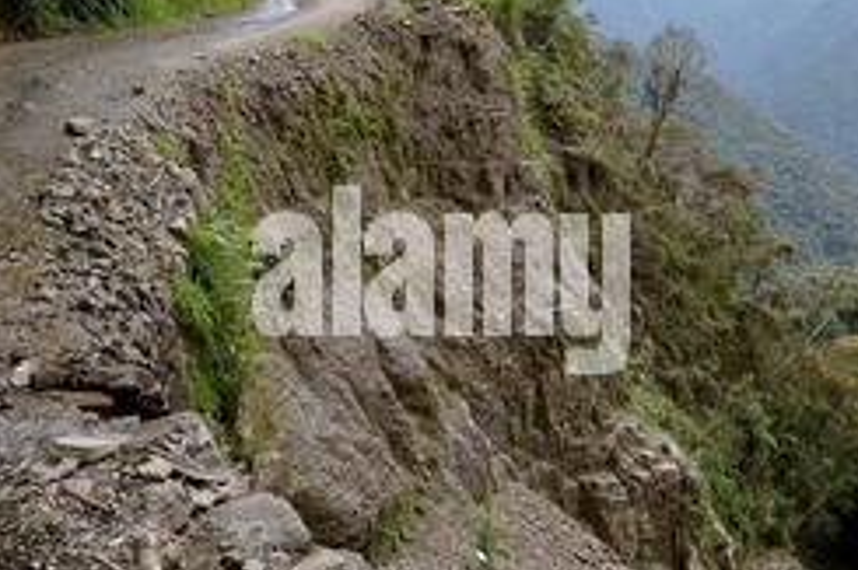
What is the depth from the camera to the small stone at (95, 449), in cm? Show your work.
Edges: (53, 444), (127, 442)
True span parallel to the image plane ~ 33.1 cm
Apparent span = sqrt((127 - 53)**2 + (444 - 442)**2) = 74 px
Focal length ~ 710 px
Depth = focal length * true span / apparent span = 710 * 33.1 / 74 = 317.6 cm
